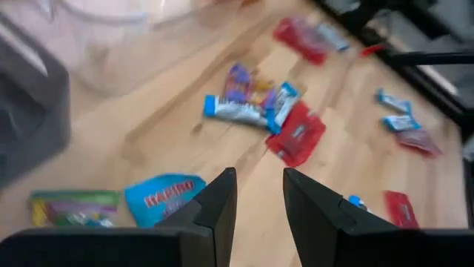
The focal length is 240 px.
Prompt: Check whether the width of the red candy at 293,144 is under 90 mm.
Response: yes

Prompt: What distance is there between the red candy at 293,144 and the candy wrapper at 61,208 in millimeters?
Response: about 262 mm

